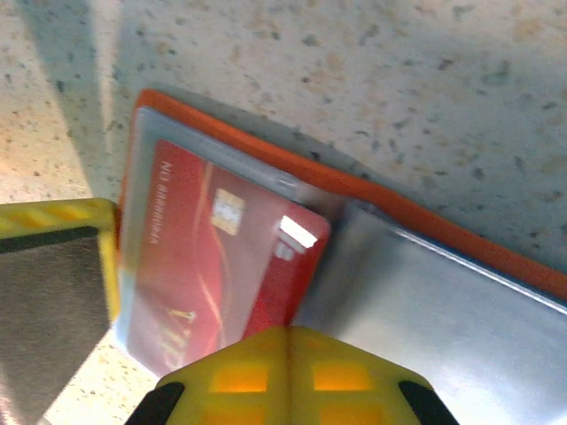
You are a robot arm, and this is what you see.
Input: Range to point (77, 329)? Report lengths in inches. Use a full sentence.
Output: Point (77, 329) sits 3.7 in from the camera.
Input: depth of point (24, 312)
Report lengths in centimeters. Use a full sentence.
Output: Point (24, 312) lies at roughly 7.6 cm from the camera.
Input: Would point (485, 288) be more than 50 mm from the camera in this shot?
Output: Yes.
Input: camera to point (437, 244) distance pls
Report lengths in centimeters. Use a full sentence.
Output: The range from the camera to point (437, 244) is 7.6 cm.
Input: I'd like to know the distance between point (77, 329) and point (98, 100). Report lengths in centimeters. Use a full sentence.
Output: In the real scene, point (77, 329) and point (98, 100) are separated by 7.2 cm, point to point.
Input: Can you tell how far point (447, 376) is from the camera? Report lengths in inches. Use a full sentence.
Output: Relative to the camera, point (447, 376) sits at a depth of 3.3 in.
